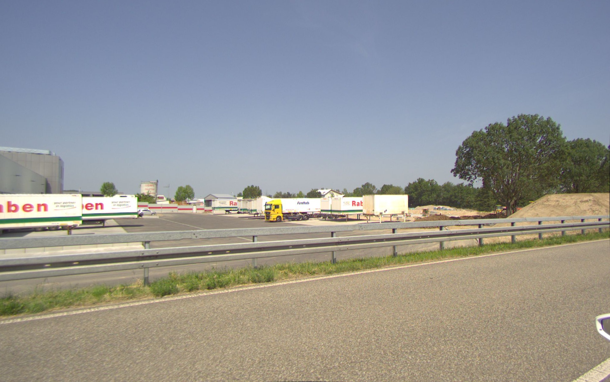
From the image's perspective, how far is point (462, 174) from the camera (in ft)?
129

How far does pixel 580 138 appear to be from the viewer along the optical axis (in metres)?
50.3

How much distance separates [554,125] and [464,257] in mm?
37554

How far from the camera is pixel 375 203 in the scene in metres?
45.6

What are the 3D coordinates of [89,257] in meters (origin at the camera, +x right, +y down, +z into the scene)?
(-12.35, 3.49, 17.71)

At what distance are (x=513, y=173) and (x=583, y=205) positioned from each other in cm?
1464

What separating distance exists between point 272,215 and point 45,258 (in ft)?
120

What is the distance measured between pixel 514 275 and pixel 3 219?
3413cm

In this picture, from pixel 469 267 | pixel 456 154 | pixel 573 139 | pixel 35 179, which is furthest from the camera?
pixel 35 179

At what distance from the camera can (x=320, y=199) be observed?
2242 inches

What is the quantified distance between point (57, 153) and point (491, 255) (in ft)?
288

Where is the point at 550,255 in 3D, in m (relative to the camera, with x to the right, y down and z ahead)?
(6.45, 1.59, 8.29)

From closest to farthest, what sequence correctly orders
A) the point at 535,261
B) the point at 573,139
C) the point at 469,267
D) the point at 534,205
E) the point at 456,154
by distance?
the point at 469,267 < the point at 535,261 < the point at 534,205 < the point at 456,154 < the point at 573,139

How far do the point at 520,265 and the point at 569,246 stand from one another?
4401 mm

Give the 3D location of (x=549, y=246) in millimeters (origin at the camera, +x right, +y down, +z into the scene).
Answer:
(7654, 1617, 9889)

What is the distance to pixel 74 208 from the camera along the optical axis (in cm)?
2768

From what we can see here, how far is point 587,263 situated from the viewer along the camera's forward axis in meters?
7.40

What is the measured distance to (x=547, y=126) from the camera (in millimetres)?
35252

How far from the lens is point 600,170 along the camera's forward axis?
52296mm

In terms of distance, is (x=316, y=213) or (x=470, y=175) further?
(x=316, y=213)

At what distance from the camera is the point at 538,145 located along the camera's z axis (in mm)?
33699

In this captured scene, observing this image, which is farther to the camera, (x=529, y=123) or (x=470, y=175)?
(x=470, y=175)

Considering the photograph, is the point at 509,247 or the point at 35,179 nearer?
the point at 509,247
